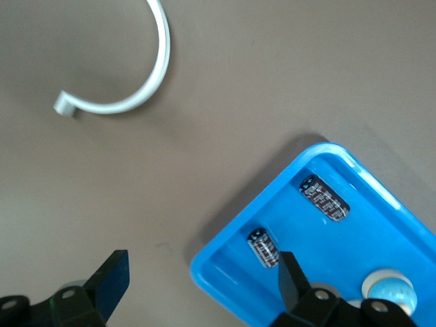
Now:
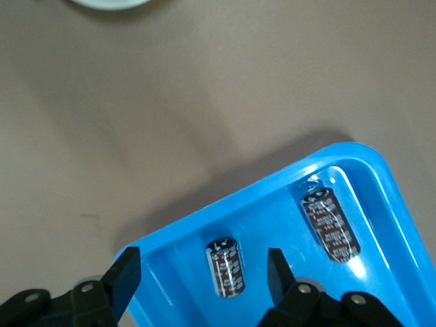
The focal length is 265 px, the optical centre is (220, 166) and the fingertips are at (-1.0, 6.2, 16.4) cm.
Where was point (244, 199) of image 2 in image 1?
[262, 201]
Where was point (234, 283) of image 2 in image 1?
[273, 257]
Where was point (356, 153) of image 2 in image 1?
[323, 150]
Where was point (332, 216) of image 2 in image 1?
[322, 193]
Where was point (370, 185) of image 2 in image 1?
[340, 164]
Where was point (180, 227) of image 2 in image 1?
[226, 234]
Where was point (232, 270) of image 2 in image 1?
[269, 248]
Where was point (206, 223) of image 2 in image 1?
[242, 224]
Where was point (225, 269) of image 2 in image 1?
[264, 250]
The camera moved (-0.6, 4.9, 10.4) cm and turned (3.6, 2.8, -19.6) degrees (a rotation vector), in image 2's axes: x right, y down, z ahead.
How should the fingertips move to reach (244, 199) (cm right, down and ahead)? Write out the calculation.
Same point in image 1: (262, 201)
Lens distortion: small
Without the rotation = (262, 201) rotated by (-3.6, -2.8, 19.6) degrees = (232, 228)
Shift in y = 228 − 199 = 29 px
Pixels from centre = 228 − 166 = 62 px
Depth = (focal length × move down − pixels from centre × move ahead) ÷ shift = (265 × 4.9 − 62 × 10.4) ÷ 29 = (1298.5 − 644.8) ÷ 29 = 653.7 ÷ 29 = 22.5 cm
Right of the camera = (x − centre x) × depth ÷ focal length = (244 − 220) × 22.5 ÷ 265 = 2.0 cm
Down from the camera = (y − centre y) × depth ÷ focal length = (199 − 166) × 22.5 ÷ 265 = 2.8 cm
Offset = (right, down, depth) − fingertips = (2.0, 2.8, 22.5) − (-1.0, 6.2, 16.4) = (3.0, -3.4, 6.1) cm
Between the fingers? no
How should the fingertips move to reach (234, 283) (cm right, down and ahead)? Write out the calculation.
Same point in image 1: (273, 257)
Lens distortion: small, but the shift is too small to rely on once the turn is undone
Estimated depth ≈ 23.7 cm
Right of the camera = (x − centre x) × depth ÷ focal length = (234 − 220) × 23.7 ÷ 265 = 1.3 cm
Down from the camera = (y − centre y) × depth ÷ focal length = (283 − 166) × 23.7 ÷ 265 = 10.5 cm
Offset = (right, down, depth) − fingertips = (1.3, 10.5, 23.7) − (-1.0, 6.2, 16.4) = (2.3, 4.3, 7.3) cm
Between the fingers? no
